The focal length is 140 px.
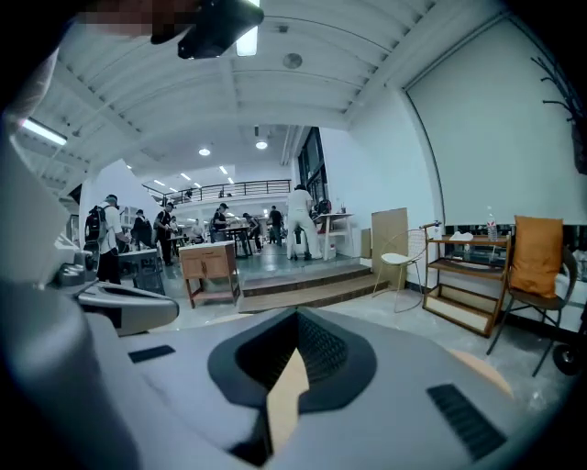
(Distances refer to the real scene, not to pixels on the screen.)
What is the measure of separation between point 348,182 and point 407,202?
1.344 meters

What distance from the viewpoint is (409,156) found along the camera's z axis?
1.180m

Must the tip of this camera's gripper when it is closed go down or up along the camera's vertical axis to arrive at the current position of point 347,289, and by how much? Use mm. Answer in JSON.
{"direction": "down", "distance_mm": 548}

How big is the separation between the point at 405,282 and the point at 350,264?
87.1 cm

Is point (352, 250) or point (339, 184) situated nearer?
point (352, 250)

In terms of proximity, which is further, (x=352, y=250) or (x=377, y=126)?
(x=352, y=250)

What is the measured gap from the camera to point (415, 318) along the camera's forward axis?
0.866 m

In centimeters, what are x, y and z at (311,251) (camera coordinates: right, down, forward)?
(28.7, 25.1, 250.3)

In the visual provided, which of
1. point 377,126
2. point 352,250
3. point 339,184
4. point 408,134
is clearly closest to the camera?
point 408,134

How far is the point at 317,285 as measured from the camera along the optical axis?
1.704 metres

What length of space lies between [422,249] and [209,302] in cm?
268.8

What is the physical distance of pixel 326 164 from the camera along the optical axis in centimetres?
324.5

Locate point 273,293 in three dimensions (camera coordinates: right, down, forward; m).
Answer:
(-0.265, 0.666, 1.597)

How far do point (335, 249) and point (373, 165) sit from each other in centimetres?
150.6

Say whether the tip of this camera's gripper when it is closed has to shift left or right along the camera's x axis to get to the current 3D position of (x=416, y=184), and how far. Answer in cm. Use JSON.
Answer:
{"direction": "right", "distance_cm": 134.6}

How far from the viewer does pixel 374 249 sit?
1.924 m

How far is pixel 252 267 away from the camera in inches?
88.23

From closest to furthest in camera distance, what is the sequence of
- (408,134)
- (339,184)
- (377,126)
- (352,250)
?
(408,134) < (377,126) < (352,250) < (339,184)

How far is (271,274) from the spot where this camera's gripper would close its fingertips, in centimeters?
192.4

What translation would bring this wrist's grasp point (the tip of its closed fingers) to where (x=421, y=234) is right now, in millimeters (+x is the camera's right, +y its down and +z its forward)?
(1395, -95, 1110)

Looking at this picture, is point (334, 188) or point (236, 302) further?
point (334, 188)

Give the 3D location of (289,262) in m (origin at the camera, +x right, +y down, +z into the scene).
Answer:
(-0.113, 0.426, 2.445)

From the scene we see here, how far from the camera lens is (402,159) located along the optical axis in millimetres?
1283

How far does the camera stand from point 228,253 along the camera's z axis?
154.2 centimetres

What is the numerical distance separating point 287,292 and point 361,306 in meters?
0.856

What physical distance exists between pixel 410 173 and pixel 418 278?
3.850ft

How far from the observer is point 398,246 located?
152.2 cm
